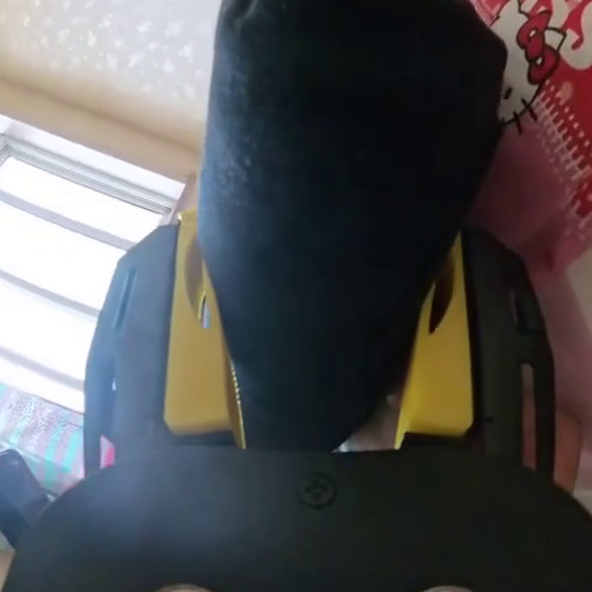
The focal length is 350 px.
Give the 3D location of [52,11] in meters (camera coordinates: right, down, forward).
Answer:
(-1.439, -1.489, 1.236)

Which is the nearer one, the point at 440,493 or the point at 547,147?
the point at 440,493

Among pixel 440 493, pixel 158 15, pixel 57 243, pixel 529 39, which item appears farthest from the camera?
pixel 57 243

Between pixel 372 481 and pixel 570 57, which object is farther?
pixel 570 57

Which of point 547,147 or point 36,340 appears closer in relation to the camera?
point 547,147

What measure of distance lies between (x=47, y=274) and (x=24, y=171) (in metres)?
0.814

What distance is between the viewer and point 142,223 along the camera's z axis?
2.031 metres

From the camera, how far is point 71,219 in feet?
5.967

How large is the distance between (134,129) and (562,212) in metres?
2.430

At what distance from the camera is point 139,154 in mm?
1930

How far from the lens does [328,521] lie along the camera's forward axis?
4.8cm

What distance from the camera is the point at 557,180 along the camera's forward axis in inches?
3.52

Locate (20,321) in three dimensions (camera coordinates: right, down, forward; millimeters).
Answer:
(-1409, 202, 1493)

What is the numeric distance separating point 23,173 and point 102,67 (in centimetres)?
87.7

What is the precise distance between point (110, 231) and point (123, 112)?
778mm

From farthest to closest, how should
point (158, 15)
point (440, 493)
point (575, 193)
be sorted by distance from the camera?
point (158, 15) → point (575, 193) → point (440, 493)

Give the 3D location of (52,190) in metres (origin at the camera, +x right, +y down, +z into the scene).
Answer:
(-1.561, -0.584, 1.838)

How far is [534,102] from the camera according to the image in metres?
0.101

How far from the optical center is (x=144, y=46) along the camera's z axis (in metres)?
1.463

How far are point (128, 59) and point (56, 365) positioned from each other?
1684 millimetres

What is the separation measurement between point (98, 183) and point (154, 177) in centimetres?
40.3

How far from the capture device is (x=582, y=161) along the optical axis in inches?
3.15

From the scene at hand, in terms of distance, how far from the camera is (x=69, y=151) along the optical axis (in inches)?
72.08
